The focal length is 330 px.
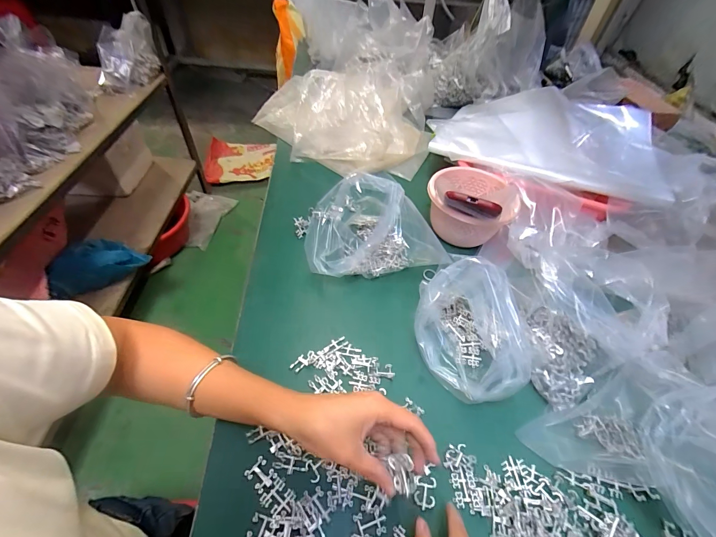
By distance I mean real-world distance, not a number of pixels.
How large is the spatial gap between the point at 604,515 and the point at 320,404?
30.4cm

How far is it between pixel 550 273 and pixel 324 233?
1.040ft

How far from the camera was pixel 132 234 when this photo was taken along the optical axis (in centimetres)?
127.3

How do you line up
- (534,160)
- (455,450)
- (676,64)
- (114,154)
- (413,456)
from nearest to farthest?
(413,456) → (455,450) → (534,160) → (114,154) → (676,64)

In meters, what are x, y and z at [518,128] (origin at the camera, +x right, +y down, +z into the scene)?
(0.308, -0.269, 0.630)

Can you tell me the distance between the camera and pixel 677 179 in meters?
0.543

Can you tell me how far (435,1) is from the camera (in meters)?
1.605

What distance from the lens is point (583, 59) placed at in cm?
104.6

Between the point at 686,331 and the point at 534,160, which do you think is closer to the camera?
the point at 686,331

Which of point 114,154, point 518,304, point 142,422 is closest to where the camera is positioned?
point 518,304

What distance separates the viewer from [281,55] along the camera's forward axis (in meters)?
1.427

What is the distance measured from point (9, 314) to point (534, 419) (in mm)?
494

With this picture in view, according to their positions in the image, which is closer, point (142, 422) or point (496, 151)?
point (496, 151)

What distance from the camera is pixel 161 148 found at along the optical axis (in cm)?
195.1

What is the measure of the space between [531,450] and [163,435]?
112.5 cm

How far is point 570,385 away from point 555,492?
0.119 meters

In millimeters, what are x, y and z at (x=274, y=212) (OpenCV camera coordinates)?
(-175, -118, 683)

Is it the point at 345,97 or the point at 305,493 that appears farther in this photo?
the point at 345,97

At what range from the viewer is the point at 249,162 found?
6.238 feet

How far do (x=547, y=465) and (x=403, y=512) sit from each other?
16.7 cm

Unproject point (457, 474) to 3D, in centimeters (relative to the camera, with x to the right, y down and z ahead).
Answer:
(10.5, 21.6, 34.3)

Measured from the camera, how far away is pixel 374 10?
36.84 inches

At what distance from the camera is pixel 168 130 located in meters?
2.070
